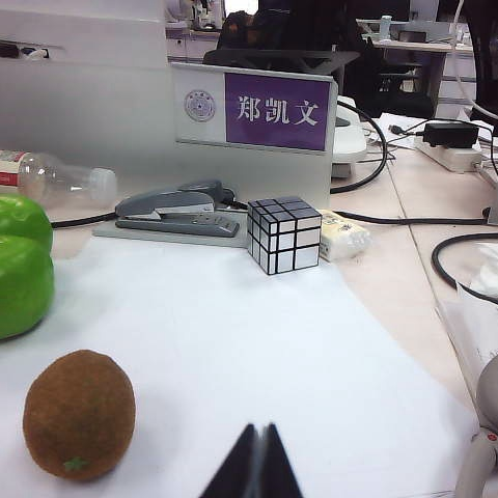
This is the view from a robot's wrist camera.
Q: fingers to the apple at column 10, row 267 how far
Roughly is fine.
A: 0.31 metres.
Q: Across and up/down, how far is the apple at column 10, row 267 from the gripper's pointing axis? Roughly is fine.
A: 0.20 metres to the left, then 0.11 metres down.
